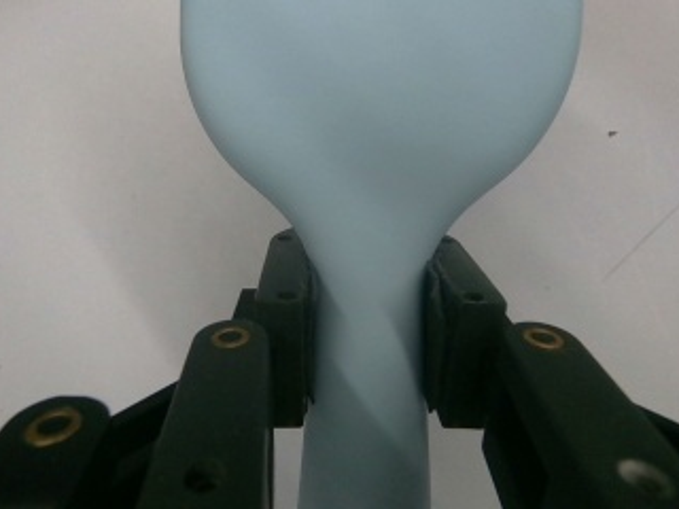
- Report the depth value at the hairbrush at 368,170. Report lengths in mm.
= 72
- how far away is the surface at 590,370 from the camera in this shot
Report lengths in mm.
= 65
- Depth order question: does the surface at 64,259 come after the surface at 436,124 going away from the camera? Write 1 for yes and 0 for no.
= 1
- How far is the surface at 436,124 away from the hairbrush at 368,170, in mm?
= 12
- depth of the surface at 234,336
Report lengths in mm.
= 70
- The surface at 234,336 and the surface at 590,370: distance, in mm?
= 51
